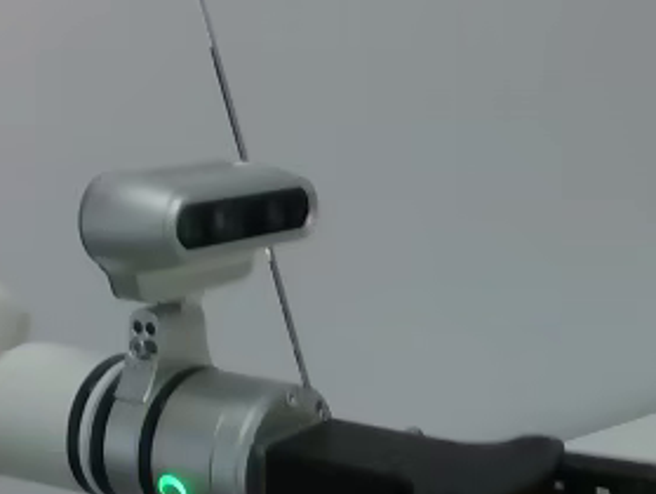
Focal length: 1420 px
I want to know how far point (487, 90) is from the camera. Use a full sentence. Looking through the camera, point (487, 90) is about 34.0in away.
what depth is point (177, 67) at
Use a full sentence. The image puts point (177, 67) at a depth of 32.6in.
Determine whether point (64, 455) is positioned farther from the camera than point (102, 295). No.
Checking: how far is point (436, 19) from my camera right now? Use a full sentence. The camera is separated from point (436, 19) by 33.6in.
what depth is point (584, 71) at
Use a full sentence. Point (584, 71) appears at a camera distance of 34.4in.
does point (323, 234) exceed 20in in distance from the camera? Yes.
